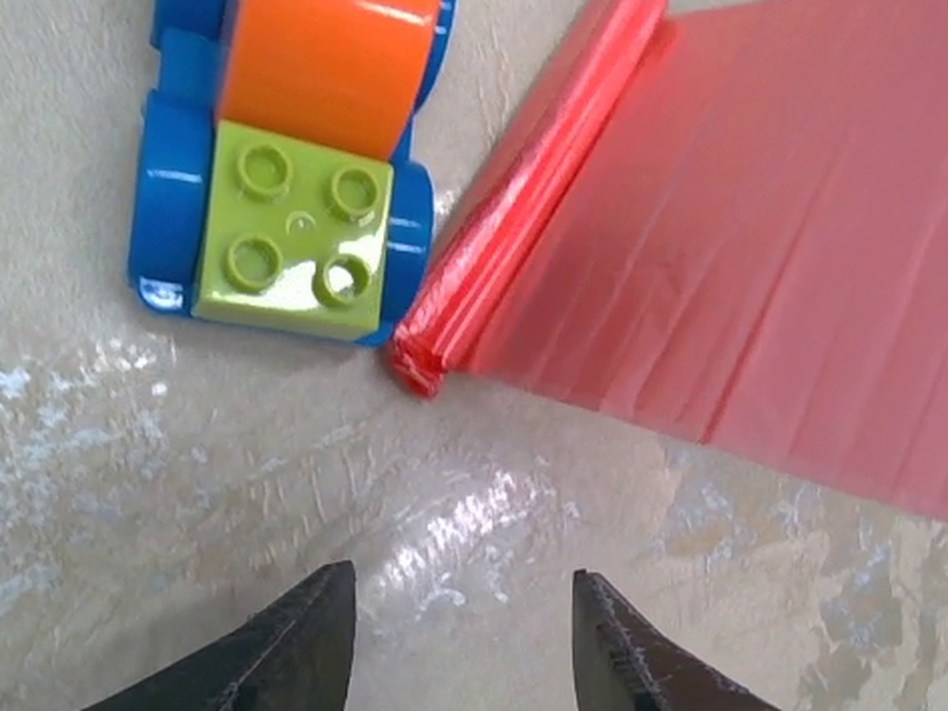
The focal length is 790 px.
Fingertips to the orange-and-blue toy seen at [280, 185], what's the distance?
About 79 mm from the orange-and-blue toy seen at [280, 185].
